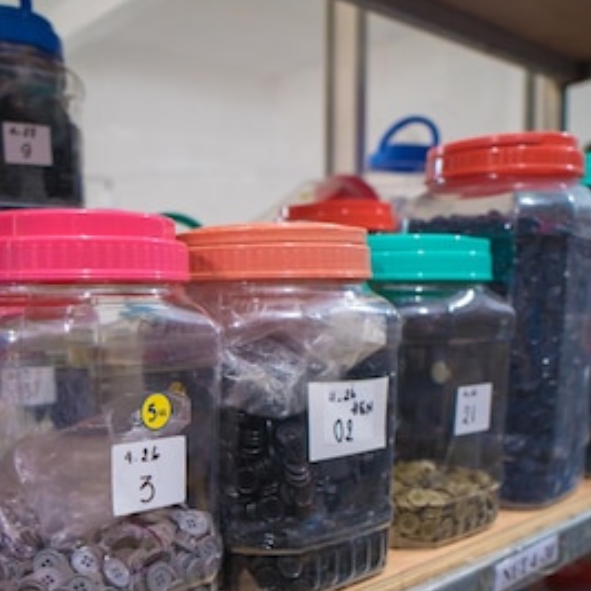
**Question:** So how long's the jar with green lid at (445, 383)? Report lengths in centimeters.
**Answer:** 20.2 cm

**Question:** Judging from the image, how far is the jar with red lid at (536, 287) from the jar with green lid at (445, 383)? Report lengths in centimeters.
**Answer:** 11.2 cm

